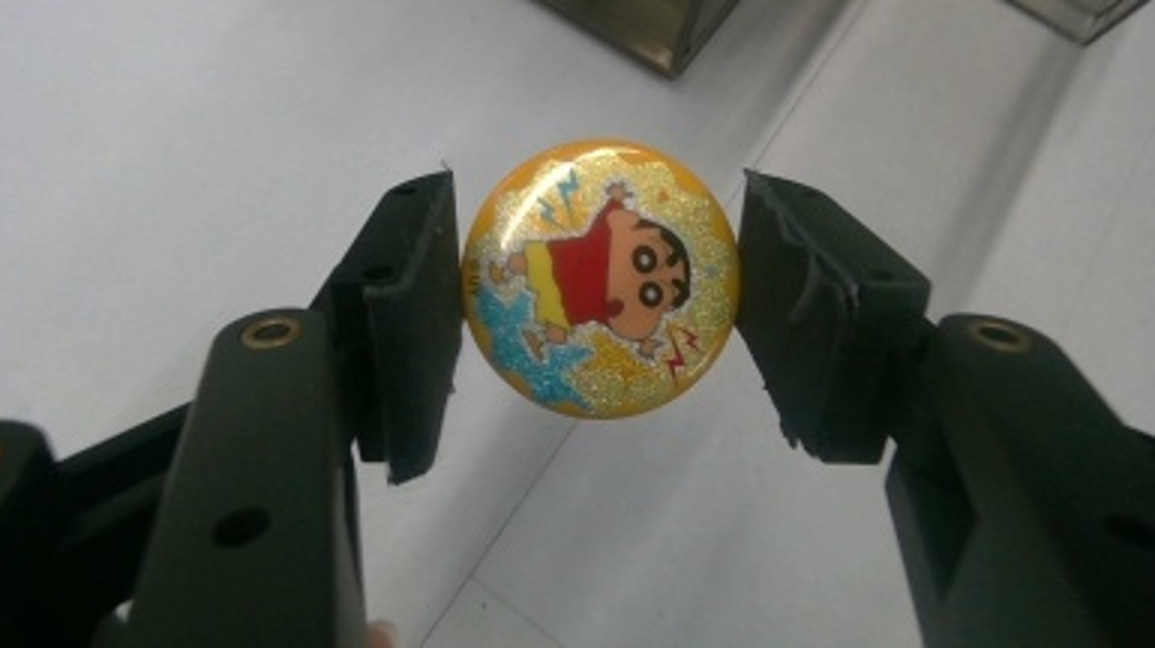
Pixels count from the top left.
The round glittery gold badge is approximately 4.0 centimetres in width.
The distance between the camera and the round glittery gold badge comes out to 9.2 centimetres.
